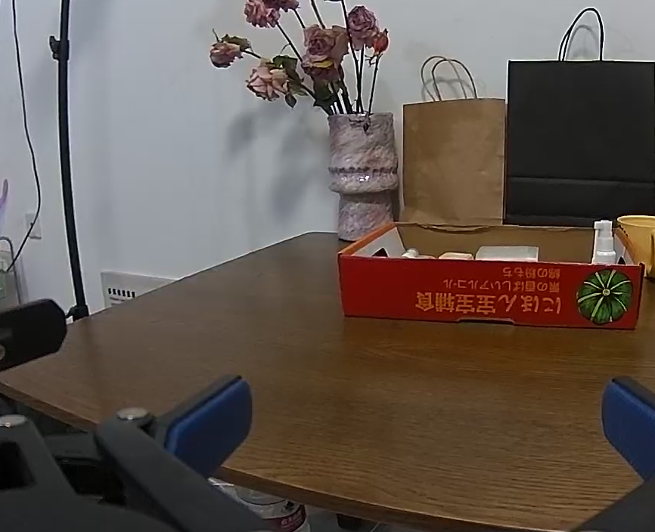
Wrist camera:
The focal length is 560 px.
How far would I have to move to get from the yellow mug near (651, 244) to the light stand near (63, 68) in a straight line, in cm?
116.0 centimetres
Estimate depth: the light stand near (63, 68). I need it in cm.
106.7 centimetres
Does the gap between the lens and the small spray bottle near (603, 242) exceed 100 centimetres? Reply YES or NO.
NO
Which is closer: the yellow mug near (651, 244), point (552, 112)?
the yellow mug near (651, 244)
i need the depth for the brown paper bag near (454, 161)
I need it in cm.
99.3 centimetres
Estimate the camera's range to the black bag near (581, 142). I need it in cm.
83.4 centimetres
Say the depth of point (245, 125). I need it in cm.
127.8 centimetres
